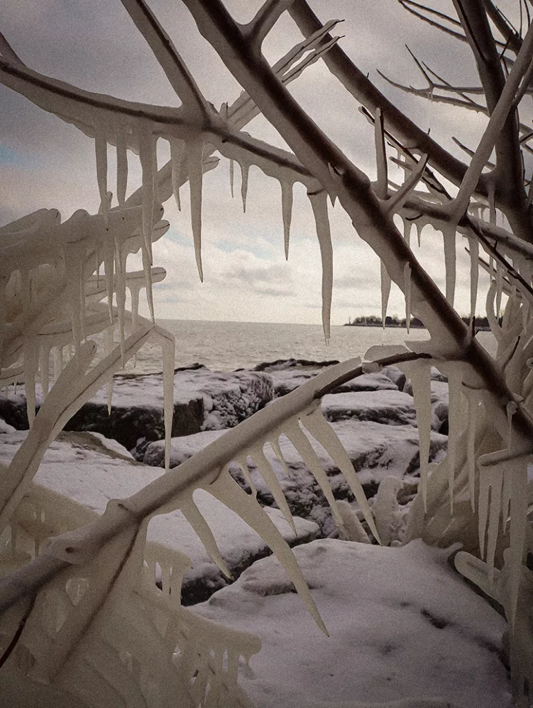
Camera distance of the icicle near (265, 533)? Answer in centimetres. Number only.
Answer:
80.4
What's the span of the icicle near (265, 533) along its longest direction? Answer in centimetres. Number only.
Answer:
27.1
